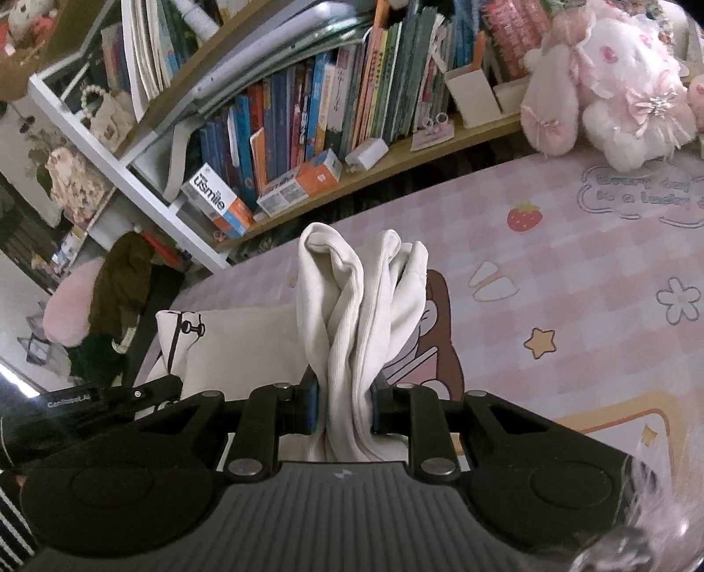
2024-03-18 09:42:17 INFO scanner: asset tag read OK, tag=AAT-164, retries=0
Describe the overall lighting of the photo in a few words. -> Dim and muted indoors
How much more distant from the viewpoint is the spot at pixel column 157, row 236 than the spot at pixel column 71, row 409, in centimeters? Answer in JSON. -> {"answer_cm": 52}
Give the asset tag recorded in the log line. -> AAT-164
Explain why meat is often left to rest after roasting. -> Resting helps the meat hold on to more of its juices when it is cut.
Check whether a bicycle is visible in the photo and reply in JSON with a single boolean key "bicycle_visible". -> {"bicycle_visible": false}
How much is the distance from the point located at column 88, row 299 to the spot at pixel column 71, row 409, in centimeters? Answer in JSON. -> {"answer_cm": 73}
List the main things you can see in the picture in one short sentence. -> There is a black gripper, off-white fabric, a pink checked surface, shelves of books, small boxes and fluffy plush toys.
